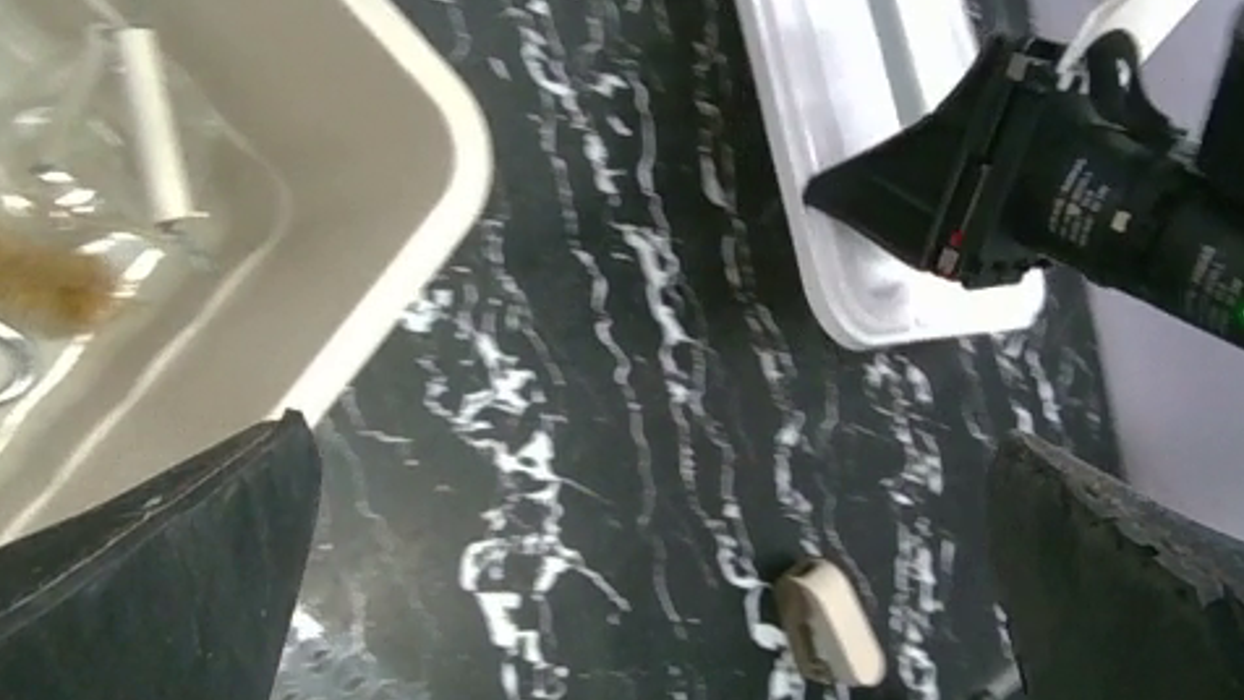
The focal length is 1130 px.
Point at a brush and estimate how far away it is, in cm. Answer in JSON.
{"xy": [37, 286], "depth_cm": 37.1}
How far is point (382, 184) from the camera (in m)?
0.340
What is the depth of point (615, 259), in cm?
53.9
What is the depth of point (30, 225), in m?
0.373
